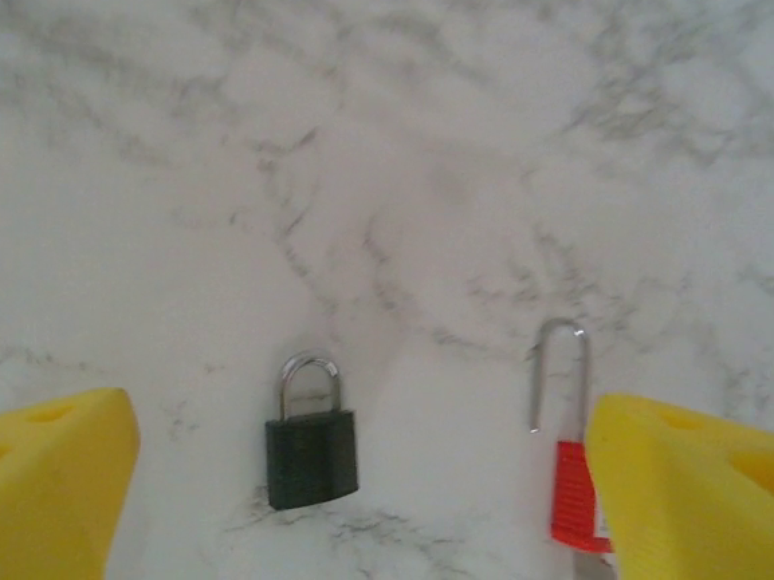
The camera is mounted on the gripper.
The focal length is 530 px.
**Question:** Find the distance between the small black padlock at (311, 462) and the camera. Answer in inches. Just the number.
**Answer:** 6.9

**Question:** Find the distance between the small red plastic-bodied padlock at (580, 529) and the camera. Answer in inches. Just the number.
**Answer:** 9.2

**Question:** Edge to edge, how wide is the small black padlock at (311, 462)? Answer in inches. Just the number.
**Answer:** 1.2

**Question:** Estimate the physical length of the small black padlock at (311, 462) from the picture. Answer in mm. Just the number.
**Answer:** 50

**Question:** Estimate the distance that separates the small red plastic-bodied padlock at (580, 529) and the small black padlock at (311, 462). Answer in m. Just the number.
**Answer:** 0.141

